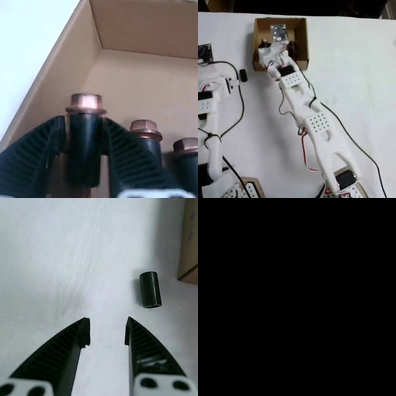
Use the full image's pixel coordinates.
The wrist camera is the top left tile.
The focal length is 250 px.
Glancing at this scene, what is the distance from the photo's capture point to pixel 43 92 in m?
0.153

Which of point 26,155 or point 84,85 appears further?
point 84,85

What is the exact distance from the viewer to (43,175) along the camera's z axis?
97mm

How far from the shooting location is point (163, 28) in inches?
7.29

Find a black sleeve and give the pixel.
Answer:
(84, 154)

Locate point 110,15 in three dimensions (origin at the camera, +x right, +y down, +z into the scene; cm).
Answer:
(0.9, -6.4, 19.1)

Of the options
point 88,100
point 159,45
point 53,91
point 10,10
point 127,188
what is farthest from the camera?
point 10,10

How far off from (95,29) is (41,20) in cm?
6.5

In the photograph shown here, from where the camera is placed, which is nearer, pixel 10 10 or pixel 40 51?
pixel 40 51

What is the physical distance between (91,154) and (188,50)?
11.8 cm

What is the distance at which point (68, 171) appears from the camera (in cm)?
12.4

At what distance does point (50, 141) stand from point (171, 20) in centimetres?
12.5

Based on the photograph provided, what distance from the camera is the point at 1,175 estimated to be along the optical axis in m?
0.085

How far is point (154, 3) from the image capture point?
0.172 meters

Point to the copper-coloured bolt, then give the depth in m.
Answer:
[85,102], 0.127 m

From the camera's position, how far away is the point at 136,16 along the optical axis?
184 millimetres

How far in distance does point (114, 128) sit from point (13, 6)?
20.7 cm

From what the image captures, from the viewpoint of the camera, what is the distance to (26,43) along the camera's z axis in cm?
22.1

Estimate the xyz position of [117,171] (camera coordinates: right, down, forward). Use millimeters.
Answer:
(6, 26, 90)

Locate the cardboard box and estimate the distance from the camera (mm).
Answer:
(167,27), 184 mm
